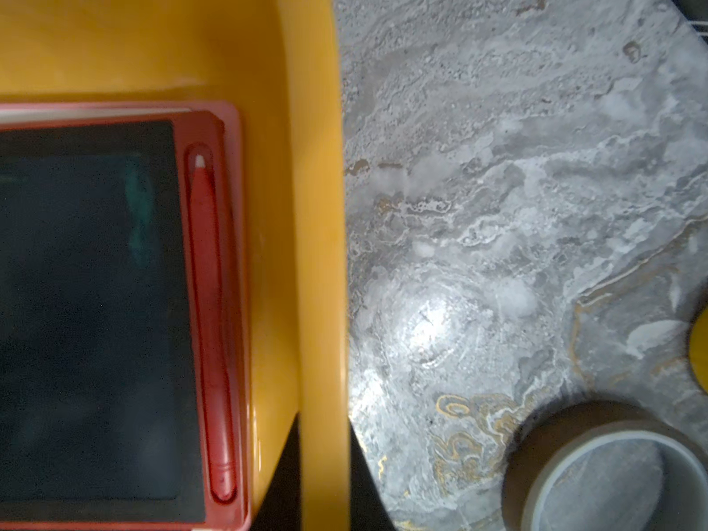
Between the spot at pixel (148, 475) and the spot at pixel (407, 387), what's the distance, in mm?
It's about 119mm.

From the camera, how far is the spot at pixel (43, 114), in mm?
Roughly 102mm.

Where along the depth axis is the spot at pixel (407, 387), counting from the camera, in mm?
144mm, roughly.

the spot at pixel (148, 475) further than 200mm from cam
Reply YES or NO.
NO

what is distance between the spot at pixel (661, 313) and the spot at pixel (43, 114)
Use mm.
roughly 279mm

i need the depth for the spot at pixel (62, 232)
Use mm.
Maybe 102mm.

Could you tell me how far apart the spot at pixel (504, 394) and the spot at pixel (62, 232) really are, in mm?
About 200mm apart.

